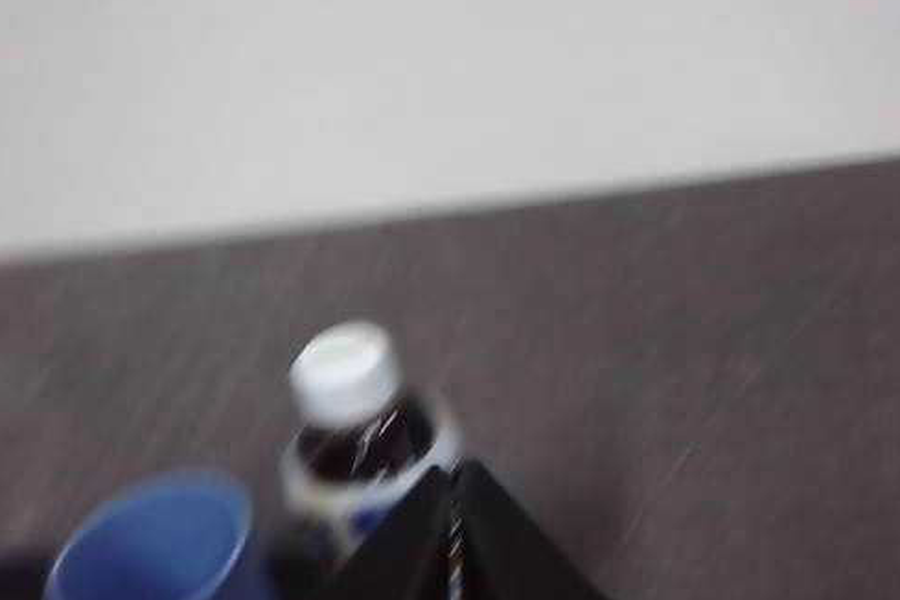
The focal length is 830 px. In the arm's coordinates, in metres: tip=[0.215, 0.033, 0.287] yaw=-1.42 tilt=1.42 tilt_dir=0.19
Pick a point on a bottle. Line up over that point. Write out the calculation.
Bottle: pixel (372, 433)
Spot straight below the gripper: below the picture
Error right in the picture ~ -0.044 m
Error up in the picture ~ 0.115 m
Picture right, in the arm's axes = (cos(yaw), sin(yaw)) = (cos(-1.42), sin(-1.42)) = (0.150, -0.989)
Picture up, in the arm's axes = (-sin(yaw), cos(yaw)) = (0.989, 0.150)
Move = error right * picture right + error up * picture up = -0.044 * (0.150, -0.989) + 0.115 * (0.989, 0.150) = (0.107, 0.061) m
Goal = tip + move = (0.215, 0.033) + (0.107, 0.061) = (0.322, 0.094) m
Length of the move = sqrt(0.107**2 + 0.061**2) = 0.123 m
Lined up before the move (within 0.02 m)? 0.123 >= 0.02, so no
